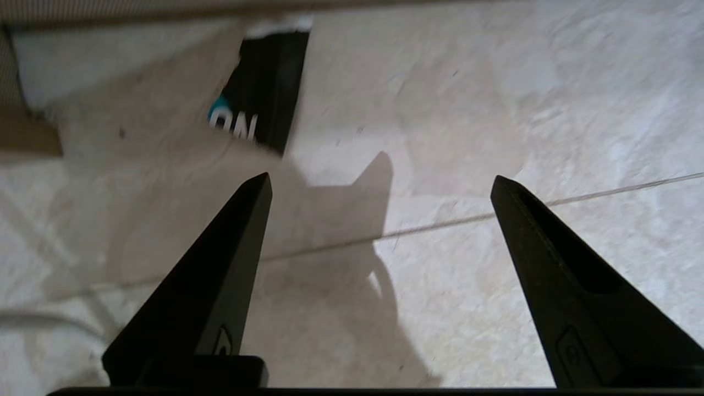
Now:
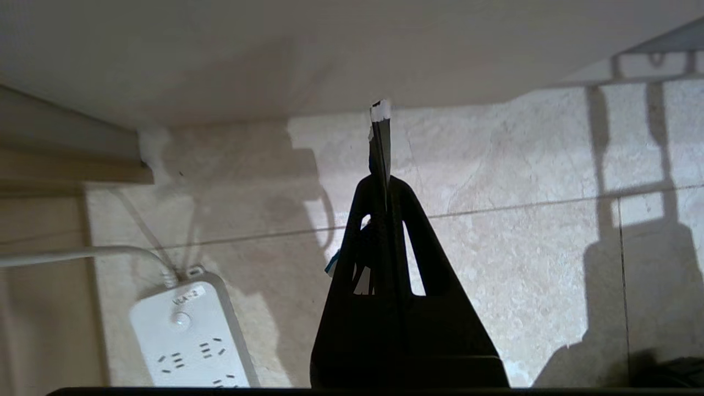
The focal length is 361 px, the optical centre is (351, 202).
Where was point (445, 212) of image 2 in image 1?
[615, 186]
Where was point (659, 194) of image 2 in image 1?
out of view
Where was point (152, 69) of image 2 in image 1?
out of view
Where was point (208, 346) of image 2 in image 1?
out of view
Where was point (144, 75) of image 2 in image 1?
out of view
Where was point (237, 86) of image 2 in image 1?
out of view
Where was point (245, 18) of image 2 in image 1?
out of view
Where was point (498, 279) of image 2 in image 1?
[700, 295]
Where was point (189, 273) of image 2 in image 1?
hidden
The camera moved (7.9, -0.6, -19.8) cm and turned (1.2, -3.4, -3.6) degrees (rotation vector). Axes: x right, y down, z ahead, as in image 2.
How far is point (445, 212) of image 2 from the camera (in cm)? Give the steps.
Match in image 1: (615, 186)
Lens distortion: small
Without the rotation = (615, 186) rotated by (-1.2, 3.4, 3.6) degrees = (650, 211)
Parallax in x = 650 - 445 = 205 px
Pixels from centre = 650 - 351 = 299 px
Depth = (focal length * move right - pixels from centre * move ahead) / parallax = (361 * 7.9 - 299 * (-19.8)) / 205 = (2851.9 - (-5920.2)) / 205 = 8772.1 / 205 = 42.8 cm
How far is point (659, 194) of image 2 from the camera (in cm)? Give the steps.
Match in image 1: out of view, so can't triangulate
Depth by eye ~ 46.3 cm
